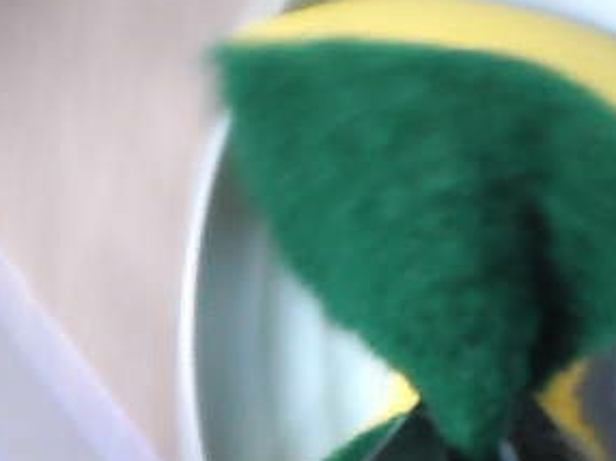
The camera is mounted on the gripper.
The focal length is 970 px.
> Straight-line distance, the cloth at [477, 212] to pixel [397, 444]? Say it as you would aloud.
Six centimetres
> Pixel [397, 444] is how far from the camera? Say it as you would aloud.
Eleven centimetres
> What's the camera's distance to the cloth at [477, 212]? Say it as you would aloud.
Seventeen centimetres
